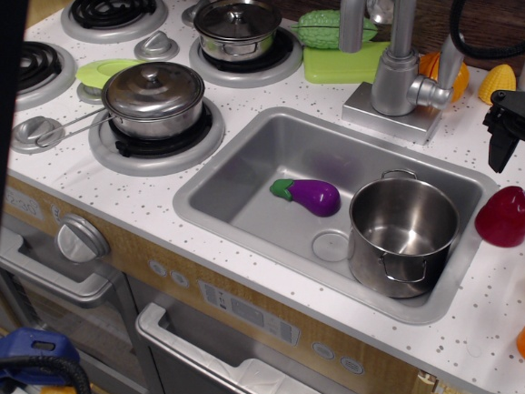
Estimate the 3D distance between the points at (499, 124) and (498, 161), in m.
0.04
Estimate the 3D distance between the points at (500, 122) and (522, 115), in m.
0.02
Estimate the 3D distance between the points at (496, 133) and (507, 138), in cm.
0.8
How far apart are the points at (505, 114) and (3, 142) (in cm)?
34.9
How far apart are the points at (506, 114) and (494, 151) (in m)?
0.03
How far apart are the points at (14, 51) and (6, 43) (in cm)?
0.2
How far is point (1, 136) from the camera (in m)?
0.12
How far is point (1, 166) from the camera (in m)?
0.13
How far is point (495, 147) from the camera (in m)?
0.41
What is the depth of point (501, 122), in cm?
39.4
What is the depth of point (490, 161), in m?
0.43
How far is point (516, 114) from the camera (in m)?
0.38
